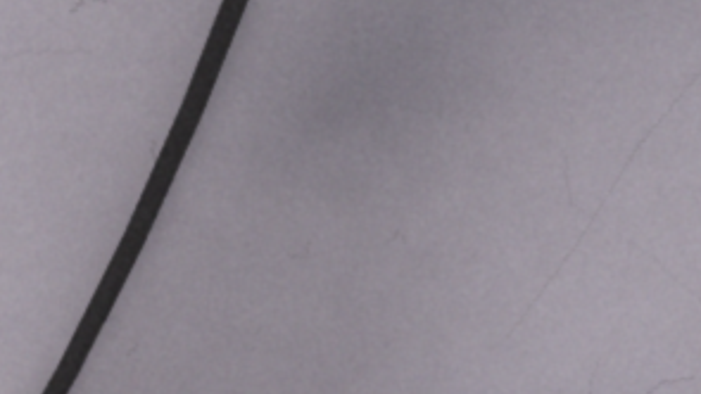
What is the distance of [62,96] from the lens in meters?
0.193

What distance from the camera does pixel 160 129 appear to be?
0.198m

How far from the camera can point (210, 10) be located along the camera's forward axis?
194mm

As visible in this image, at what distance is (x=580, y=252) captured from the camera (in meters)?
0.218

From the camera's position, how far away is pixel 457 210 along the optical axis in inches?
8.31

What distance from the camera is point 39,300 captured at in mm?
203

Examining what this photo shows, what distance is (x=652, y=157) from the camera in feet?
0.705
